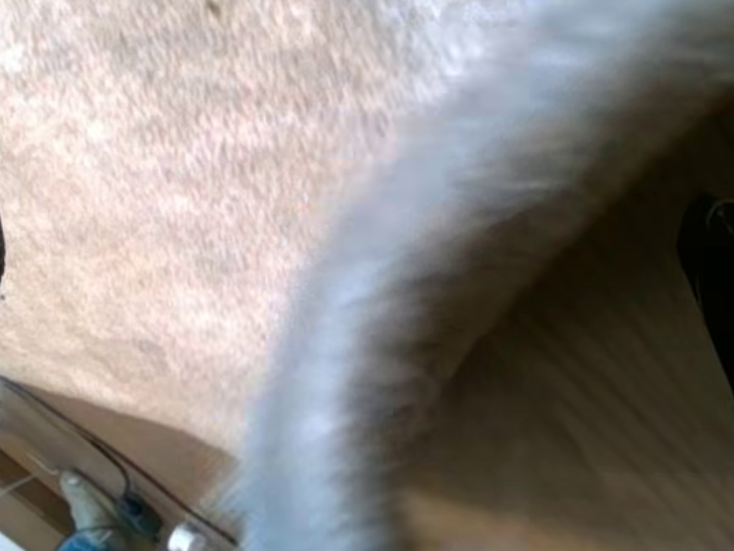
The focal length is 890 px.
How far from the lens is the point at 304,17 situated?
21.3 centimetres

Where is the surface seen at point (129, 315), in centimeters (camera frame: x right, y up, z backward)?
(-13.8, -2.4, -50.8)

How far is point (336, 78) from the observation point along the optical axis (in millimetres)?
226

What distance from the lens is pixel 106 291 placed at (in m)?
0.497

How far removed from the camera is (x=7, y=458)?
1.757 m

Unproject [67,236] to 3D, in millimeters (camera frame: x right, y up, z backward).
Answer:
(-157, 20, -457)

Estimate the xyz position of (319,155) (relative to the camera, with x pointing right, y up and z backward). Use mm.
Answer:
(-14, 34, -261)

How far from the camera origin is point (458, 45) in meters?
0.198

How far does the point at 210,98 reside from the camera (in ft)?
0.876

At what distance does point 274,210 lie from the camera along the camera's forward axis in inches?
11.97

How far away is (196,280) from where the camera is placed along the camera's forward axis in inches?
15.65

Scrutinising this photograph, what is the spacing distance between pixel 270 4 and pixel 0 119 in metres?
0.211

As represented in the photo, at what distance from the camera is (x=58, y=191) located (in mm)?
410
